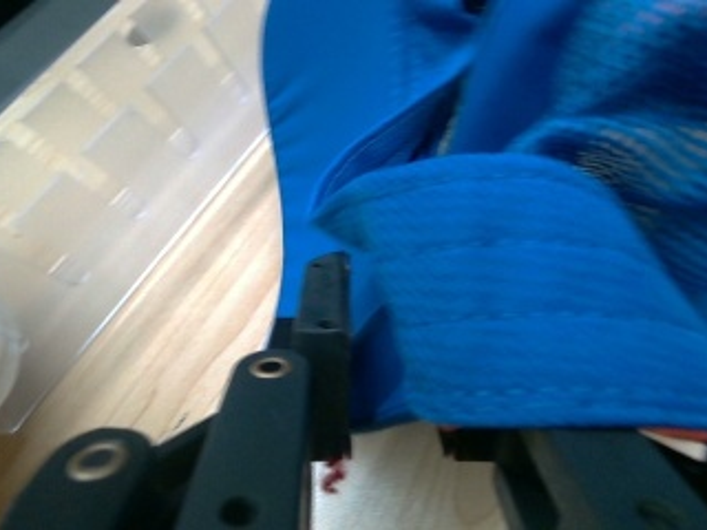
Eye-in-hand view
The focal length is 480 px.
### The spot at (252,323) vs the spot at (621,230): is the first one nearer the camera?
No

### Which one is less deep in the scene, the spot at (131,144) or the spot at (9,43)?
The spot at (131,144)

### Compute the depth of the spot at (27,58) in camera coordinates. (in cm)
About 141 cm

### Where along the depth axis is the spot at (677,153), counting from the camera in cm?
About 8 cm

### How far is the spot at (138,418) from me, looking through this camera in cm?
About 20 cm

